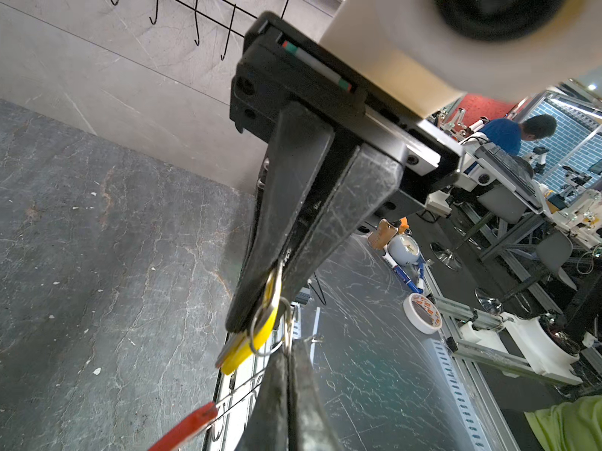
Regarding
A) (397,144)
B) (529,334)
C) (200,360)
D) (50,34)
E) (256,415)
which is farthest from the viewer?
(529,334)

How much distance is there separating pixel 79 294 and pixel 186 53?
504 mm

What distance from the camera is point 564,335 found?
2.235ft

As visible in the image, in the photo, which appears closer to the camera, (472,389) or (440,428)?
(440,428)

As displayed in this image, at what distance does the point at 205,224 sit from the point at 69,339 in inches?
11.40

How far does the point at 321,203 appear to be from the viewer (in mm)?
89

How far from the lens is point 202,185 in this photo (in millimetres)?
645

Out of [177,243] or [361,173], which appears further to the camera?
[177,243]

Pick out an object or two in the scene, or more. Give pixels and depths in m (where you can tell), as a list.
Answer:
- keyring (271, 319)
- yellow key (241, 356): 0.088 m

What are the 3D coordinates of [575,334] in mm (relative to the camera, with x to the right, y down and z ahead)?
(698, 259, 693)

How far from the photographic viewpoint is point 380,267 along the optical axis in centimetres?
73.0

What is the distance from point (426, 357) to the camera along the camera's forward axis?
22.79 inches

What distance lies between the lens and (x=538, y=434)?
65.8 cm

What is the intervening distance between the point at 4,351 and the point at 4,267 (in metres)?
0.120

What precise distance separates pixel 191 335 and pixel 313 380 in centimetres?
38.0

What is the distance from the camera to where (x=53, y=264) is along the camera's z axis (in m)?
0.371

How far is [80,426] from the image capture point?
0.919 ft

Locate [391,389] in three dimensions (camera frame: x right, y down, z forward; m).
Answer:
(0.165, 0.280, 0.485)
